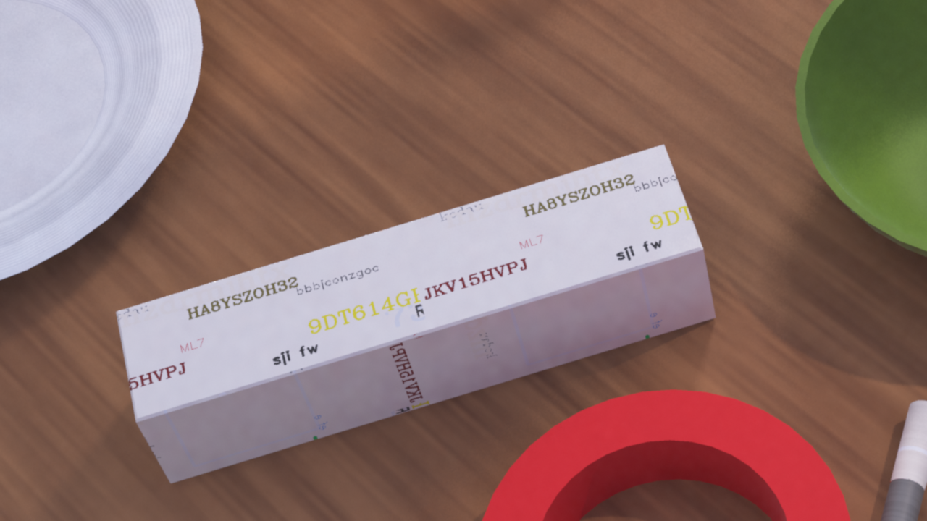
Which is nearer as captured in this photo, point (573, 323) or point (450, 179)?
point (573, 323)

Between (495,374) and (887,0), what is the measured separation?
0.184 meters

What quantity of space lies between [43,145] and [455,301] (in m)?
0.199

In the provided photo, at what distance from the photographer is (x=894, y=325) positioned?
0.773m

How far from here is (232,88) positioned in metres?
0.883

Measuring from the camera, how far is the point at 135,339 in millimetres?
775

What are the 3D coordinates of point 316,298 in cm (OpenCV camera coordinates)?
(-4.7, 1.2, 77.2)

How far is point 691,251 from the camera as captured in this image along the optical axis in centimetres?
75.6

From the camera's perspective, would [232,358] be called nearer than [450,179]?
Yes

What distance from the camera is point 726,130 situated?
2.725 feet

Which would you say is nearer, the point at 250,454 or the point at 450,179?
the point at 250,454

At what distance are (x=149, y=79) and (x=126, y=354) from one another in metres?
0.142

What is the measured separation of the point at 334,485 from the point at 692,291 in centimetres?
13.0

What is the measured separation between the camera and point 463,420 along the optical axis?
2.568ft

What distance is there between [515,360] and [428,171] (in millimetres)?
95

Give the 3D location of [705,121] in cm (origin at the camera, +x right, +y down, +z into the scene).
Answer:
(8.3, -4.8, 83.5)

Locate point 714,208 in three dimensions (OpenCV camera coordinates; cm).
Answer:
(8.4, -1.8, 81.3)

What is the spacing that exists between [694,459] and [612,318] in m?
0.057

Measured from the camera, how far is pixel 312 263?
780 mm

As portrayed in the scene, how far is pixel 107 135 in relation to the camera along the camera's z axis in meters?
0.870

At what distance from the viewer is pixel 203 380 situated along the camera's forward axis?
0.761 meters
